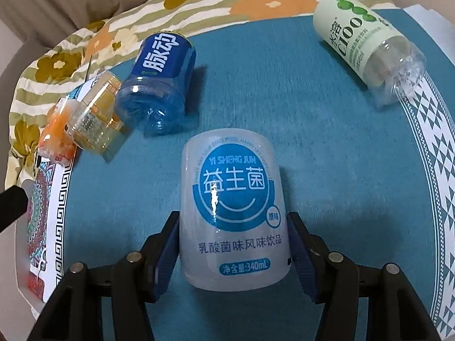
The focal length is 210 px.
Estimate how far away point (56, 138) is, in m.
0.189
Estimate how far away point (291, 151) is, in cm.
15.3
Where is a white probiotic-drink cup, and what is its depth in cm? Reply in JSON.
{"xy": [234, 204], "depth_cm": 8.7}
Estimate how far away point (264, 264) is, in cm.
8.1
